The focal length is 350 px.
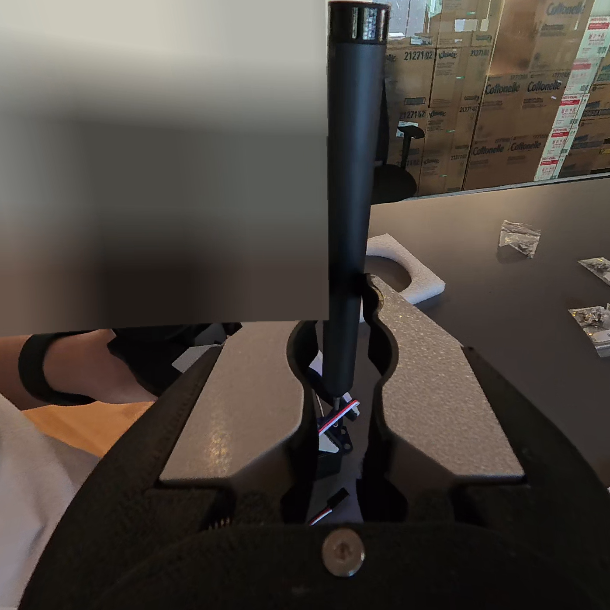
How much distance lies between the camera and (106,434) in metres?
0.306

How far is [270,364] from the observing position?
3.57 inches

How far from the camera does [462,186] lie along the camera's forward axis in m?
2.856

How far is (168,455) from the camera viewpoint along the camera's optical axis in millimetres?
71

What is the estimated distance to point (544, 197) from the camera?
1.675 feet

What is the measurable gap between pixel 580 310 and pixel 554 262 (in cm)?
8.8

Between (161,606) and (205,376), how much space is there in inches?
1.87

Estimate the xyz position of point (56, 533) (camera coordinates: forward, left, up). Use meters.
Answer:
(0.062, 0.039, -0.037)

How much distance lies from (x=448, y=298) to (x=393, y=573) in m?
0.347

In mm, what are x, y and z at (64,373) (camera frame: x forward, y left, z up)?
(270, 164, -48)

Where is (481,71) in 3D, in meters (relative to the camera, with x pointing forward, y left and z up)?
(2.303, -1.238, 1.617)

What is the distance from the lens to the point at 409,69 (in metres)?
2.240

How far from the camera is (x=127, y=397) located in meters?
0.261

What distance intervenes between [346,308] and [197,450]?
8.4 centimetres

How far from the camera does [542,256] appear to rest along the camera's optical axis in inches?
15.74

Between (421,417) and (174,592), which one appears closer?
(174,592)

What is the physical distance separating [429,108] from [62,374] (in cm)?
279.9

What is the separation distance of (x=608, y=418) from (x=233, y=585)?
0.315m

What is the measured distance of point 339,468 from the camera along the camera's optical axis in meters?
0.236

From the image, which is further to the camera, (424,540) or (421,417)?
(421,417)
